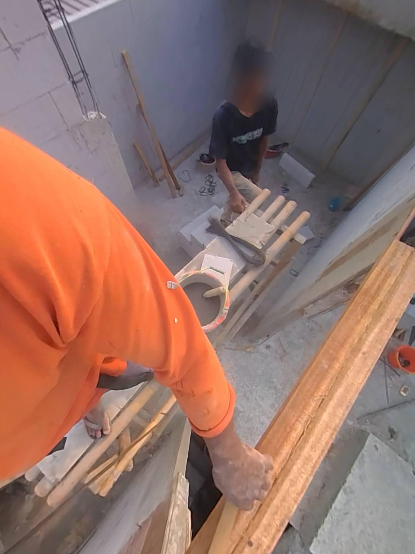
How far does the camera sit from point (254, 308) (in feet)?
5.66

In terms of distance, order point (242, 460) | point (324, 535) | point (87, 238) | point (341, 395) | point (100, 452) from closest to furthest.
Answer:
1. point (87, 238)
2. point (242, 460)
3. point (341, 395)
4. point (100, 452)
5. point (324, 535)

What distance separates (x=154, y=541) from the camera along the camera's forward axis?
2.207ft

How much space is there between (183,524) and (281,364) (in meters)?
2.00

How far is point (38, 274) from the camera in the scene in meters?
0.12

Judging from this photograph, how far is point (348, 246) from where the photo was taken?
1.23m

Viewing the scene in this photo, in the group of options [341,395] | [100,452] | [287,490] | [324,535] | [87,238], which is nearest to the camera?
[87,238]

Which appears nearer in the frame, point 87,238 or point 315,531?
point 87,238

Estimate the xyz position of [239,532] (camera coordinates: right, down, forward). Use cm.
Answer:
(5.9, 46.9, 43.3)

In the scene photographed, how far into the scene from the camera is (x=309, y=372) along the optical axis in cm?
54.7

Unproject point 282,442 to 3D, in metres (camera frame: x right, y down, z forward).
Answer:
(0.155, 0.343, 0.488)

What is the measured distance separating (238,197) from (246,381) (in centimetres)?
189.4

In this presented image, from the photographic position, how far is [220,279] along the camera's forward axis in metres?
1.12

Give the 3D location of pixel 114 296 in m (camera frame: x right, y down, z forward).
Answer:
(-0.067, 0.014, 0.170)

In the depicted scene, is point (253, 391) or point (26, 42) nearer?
point (26, 42)

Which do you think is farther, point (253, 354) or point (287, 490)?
point (253, 354)

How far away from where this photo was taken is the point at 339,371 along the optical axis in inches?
21.42

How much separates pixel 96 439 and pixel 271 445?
876 millimetres

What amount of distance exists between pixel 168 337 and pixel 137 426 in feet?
7.07

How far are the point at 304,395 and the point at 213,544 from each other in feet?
1.04

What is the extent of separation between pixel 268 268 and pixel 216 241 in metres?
1.03

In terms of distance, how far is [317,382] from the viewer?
1.750 feet

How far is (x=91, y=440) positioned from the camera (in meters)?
1.02
